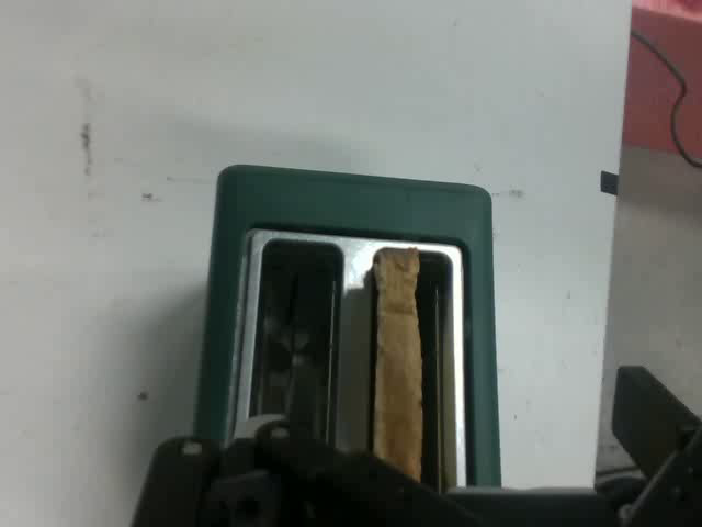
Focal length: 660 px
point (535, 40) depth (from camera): 54.7 cm
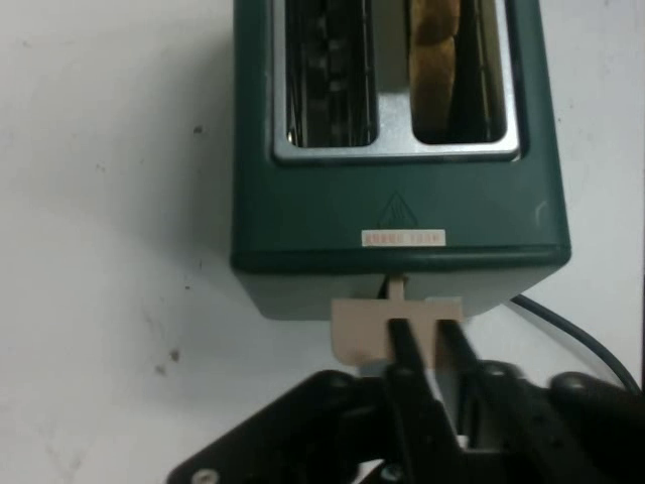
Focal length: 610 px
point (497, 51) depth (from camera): 24.4 cm
